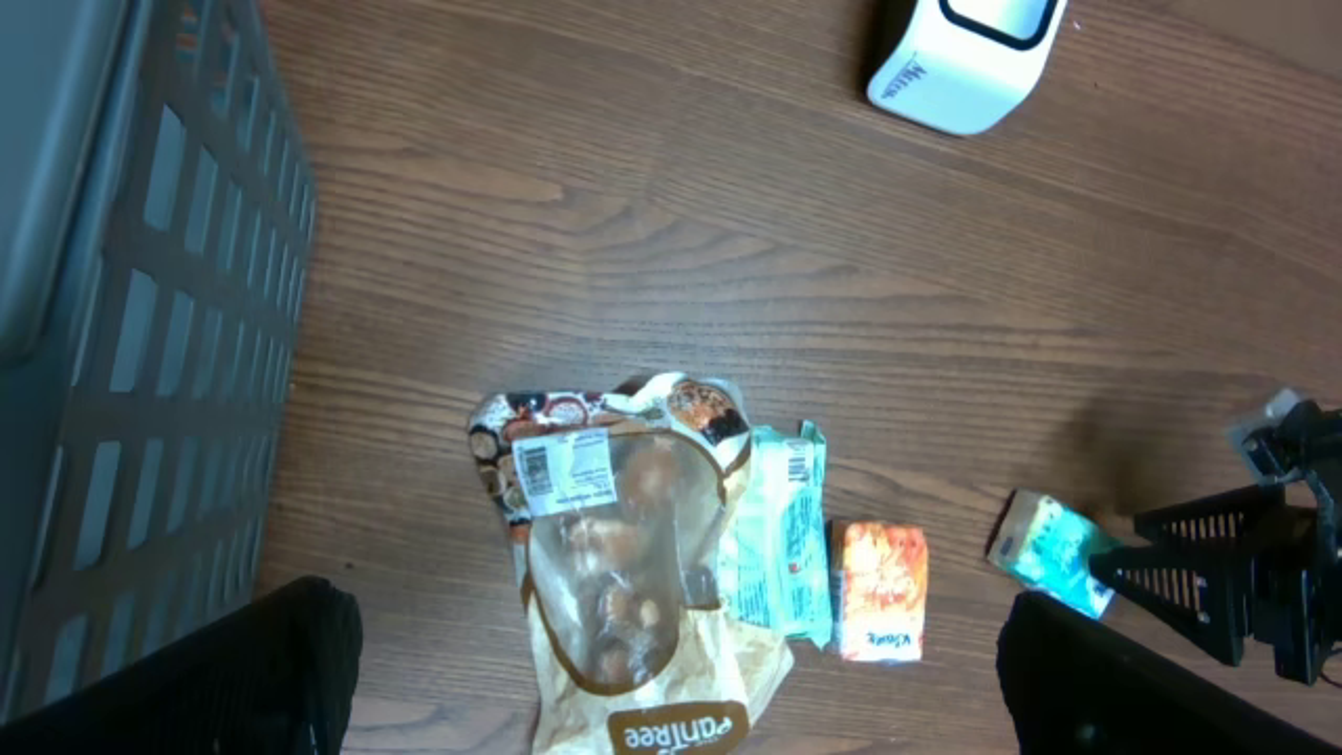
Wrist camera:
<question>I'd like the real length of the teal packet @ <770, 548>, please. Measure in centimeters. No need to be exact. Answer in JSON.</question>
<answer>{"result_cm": 11}</answer>
